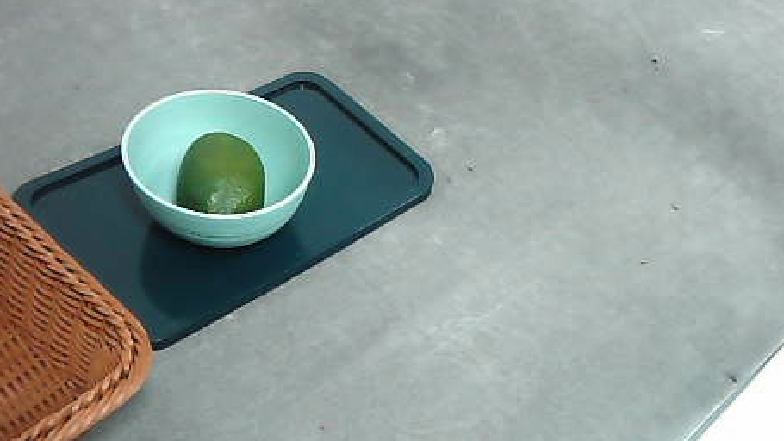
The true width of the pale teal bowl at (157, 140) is 12.2 centimeters.
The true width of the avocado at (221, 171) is 5.4 centimeters.
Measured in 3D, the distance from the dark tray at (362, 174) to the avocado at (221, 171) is 12.1 centimeters.
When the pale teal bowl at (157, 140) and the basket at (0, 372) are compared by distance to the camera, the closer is the basket.
